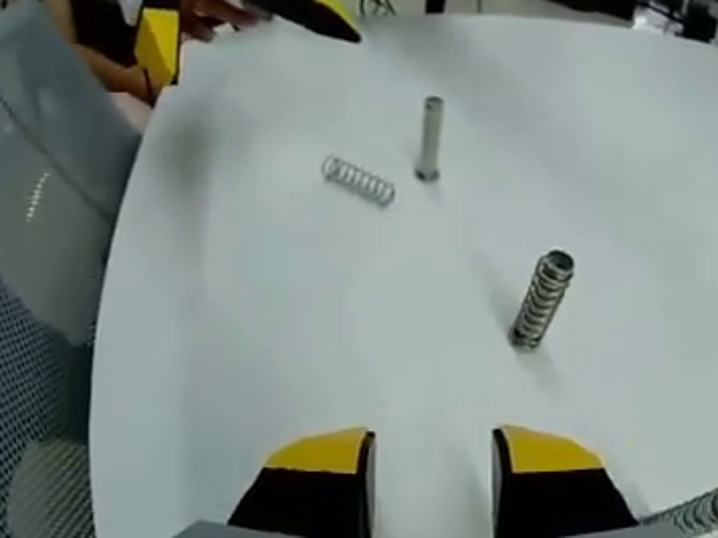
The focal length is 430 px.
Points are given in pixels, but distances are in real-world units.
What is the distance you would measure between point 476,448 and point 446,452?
13mm

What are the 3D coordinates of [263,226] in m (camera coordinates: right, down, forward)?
(-0.058, -0.025, 0.255)

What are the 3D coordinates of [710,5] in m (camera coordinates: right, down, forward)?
(3.643, -2.825, 2.718)

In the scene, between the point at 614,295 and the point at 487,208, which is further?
the point at 487,208

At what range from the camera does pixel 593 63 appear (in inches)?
18.34

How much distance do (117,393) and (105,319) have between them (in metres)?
0.05

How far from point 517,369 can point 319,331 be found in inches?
3.72

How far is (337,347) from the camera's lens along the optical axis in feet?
0.65

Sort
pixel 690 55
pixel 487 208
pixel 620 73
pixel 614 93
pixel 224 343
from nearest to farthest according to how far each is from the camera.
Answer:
pixel 224 343 < pixel 487 208 < pixel 614 93 < pixel 620 73 < pixel 690 55

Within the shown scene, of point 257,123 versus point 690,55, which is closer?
point 257,123

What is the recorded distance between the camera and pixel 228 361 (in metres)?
0.19

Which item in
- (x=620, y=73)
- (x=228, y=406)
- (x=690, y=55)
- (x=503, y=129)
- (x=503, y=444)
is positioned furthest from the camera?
(x=690, y=55)

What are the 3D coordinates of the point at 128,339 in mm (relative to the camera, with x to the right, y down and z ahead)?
(-123, 38, 200)

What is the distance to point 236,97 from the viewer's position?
38.1 cm

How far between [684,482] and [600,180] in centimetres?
22.7

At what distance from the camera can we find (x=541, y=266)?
0.523ft

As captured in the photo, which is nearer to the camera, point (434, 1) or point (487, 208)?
point (487, 208)

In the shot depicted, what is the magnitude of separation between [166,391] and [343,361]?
86 mm

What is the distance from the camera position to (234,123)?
0.34 meters

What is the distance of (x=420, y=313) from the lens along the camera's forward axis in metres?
0.21

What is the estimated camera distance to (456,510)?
14.4 centimetres

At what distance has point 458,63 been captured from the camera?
1.421 ft

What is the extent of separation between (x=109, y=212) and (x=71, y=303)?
86 mm
